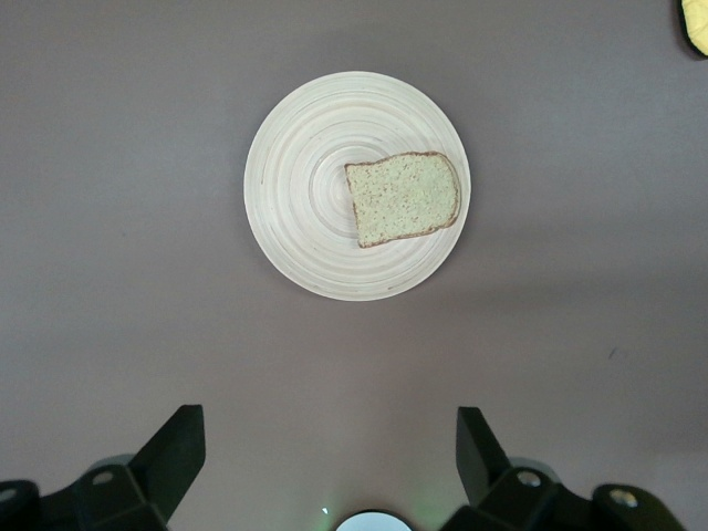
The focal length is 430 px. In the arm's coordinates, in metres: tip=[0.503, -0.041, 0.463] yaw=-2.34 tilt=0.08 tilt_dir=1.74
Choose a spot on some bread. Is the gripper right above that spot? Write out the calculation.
Bread: at (404, 199)
Spot straight below the gripper: (365, 265)
Gap right in the picture ≈ 0.053 m
Gap up in the picture ≈ 0.092 m
Picture right, in the arm's axes = (cos(yaw), sin(yaw)) = (cos(-2.34), sin(-2.34)) = (-0.696, -0.718)
Picture up, in the arm's axes = (-sin(yaw), cos(yaw)) = (0.718, -0.696)
Move = gap right × picture right + gap up × picture up = 0.053 × (-0.696, -0.718) + 0.092 × (0.718, -0.696) = (0.029, -0.102) m
Target = tip + move = (0.503, -0.041) + (0.029, -0.102) = (0.532, -0.143) m
Distance to move = √(0.029² + (-0.102)²) = 0.106 m
Lined up (within 0.02 m)? 0.106 ≥ 0.02, so no
